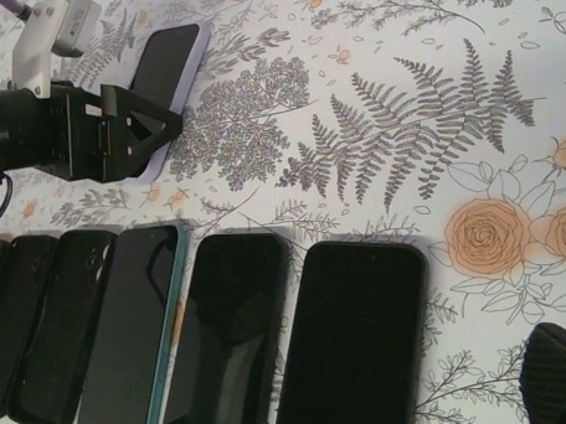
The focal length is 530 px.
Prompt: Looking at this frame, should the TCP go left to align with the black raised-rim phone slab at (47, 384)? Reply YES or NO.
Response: YES

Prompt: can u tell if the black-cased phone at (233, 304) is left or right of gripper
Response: left

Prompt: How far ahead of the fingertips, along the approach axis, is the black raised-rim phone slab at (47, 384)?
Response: 0.218 metres

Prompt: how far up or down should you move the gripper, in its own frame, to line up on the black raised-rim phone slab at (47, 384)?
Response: down: 0.247 metres

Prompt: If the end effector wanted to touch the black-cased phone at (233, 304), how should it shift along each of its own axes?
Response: left: 0.018 metres, down: 0.139 metres and forward: 0.185 metres

